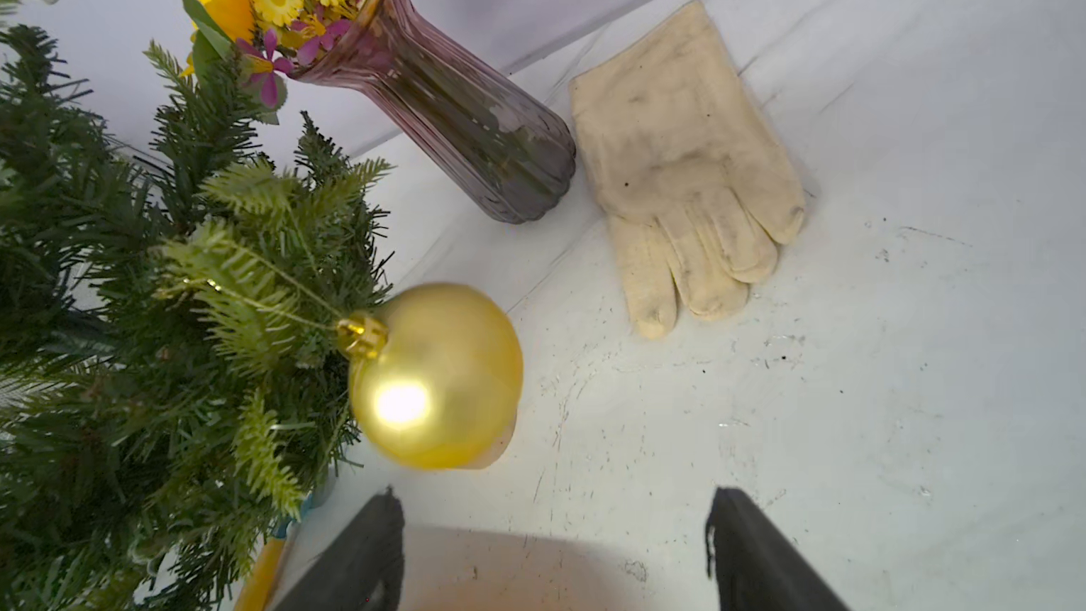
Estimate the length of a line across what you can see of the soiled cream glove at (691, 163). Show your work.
True size ~ 13.5 cm
Edge pixels: (595, 194), (776, 137)
Size in the image = sqrt((776 - 595)**2 + (194 - 137)**2) = 190 px
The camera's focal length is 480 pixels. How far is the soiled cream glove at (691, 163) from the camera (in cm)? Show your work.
Distance from the camera = focal length * true size / size in the image = 480 * 13.5 / 190 = 34.1 cm
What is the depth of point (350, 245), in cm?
22.1
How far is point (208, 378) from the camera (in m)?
0.17
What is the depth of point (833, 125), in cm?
31.2
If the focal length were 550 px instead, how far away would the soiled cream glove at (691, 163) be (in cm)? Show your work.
Distance from the camera = focal length * true size / size in the image = 550 * 13.5 / 190 = 39.1 cm
